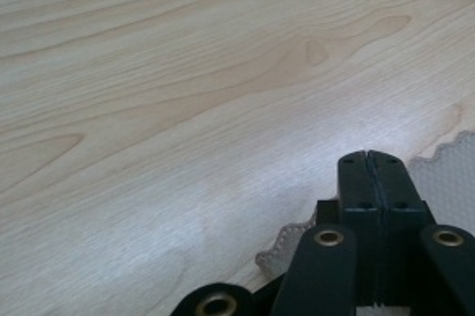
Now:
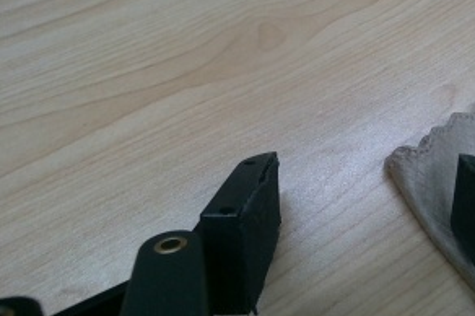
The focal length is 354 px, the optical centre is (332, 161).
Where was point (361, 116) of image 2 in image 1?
[392, 124]
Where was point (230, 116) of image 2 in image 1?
[289, 118]
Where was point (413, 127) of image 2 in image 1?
[432, 136]
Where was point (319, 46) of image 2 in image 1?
[356, 64]
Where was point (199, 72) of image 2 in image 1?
[260, 79]
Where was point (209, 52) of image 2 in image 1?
[266, 63]
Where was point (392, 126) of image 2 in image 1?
[416, 134]
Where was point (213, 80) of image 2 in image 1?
[273, 87]
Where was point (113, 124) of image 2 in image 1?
[192, 119]
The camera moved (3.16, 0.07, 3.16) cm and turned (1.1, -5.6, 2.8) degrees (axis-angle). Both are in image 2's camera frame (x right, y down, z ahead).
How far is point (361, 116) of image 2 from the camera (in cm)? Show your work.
Match in image 1: (392, 124)
Lens distortion: small
Without the rotation = (392, 124) rotated by (-1.1, 5.6, -2.8) degrees = (426, 126)
Disparity in x = 426 - 361 = 65 px
Pixels from centre = 426 - 332 = 94 px
Depth = (focal length * move right - pixels from centre * move ahead) / disparity = (354 * 3.16 - 94 * 3.16) / 65 = (1118.64 - 297.04) / 65 = 821.6 / 65 = 12.6 cm
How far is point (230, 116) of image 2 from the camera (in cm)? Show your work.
Match in image 1: (289, 118)
Lens distortion: small
Without the rotation = (289, 118) rotated by (-1.1, 5.6, -2.8) degrees = (322, 126)
Disparity in x = 322 - 230 = 92 px
Pixels from centre = 322 - 332 = -10 px
Depth = (focal length * move right - pixels from centre * move ahead) / disparity = (354 * 3.16 - (-10) * 3.16) / 92 = (1118.64 - (-31.6)) / 92 = 1150.24 / 92 = 12.5 cm
